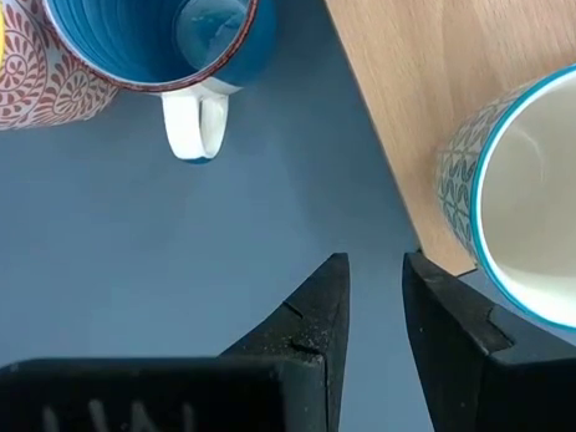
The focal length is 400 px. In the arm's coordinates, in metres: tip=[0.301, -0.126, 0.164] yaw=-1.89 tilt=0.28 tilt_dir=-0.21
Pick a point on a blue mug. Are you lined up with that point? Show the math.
Blue mug: pixel (163, 34)
Spot straight below the gripper: (372, 215)
Offset right in the picture ≈ -0.126 m
Offset up in the picture ≈ 0.112 m
Picture right, in the arm's axes = (cos(yaw), sin(yaw)) = (cos(-1.89), sin(-1.89)) = (-0.314, -0.949)
Picture up, in the arm's axes = (-sin(yaw), cos(yaw)) = (0.949, -0.314)
Move = offset right × picture right + offset up × picture up = -0.126 × (-0.314, -0.949) + 0.112 × (0.949, -0.314) = (0.146, 0.084) m
Target = tip + move = (0.301, -0.126) + (0.146, 0.084) = (0.447, -0.042) m
Distance to move = √(0.146² + 0.084²) = 0.168 m
Lined up (within 0.02 m)? 0.168 ≥ 0.02, so no
